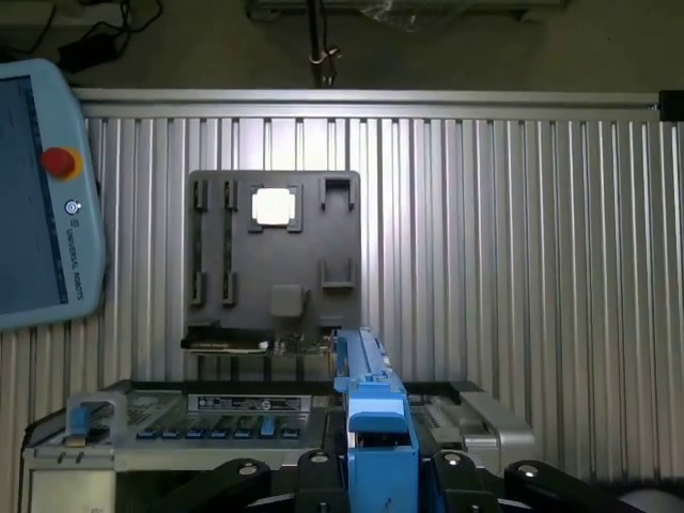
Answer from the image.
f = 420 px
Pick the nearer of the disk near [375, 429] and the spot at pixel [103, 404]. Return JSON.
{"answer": "disk near [375, 429]"}

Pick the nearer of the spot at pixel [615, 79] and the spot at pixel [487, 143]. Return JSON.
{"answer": "spot at pixel [487, 143]"}

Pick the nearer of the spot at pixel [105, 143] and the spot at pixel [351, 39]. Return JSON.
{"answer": "spot at pixel [105, 143]"}

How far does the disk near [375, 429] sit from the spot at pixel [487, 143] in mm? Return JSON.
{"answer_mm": 491}

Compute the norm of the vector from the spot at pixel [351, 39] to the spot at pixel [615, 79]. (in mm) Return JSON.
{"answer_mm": 879}

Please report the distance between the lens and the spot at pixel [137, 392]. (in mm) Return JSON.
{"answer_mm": 482}

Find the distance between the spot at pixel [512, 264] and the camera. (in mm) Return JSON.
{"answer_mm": 517}

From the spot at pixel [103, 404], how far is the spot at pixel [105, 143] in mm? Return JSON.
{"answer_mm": 315}

